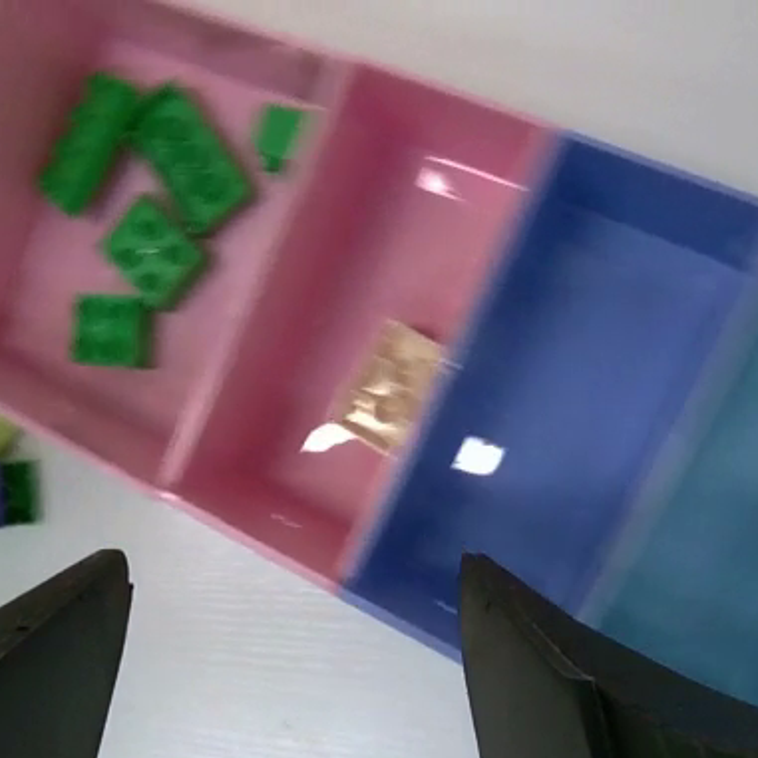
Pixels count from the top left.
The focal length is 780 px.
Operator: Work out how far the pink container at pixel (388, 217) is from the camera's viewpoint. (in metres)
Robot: 0.326 m
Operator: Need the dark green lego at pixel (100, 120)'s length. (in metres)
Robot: 0.061 m
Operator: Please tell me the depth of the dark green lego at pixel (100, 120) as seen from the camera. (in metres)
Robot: 0.340 m
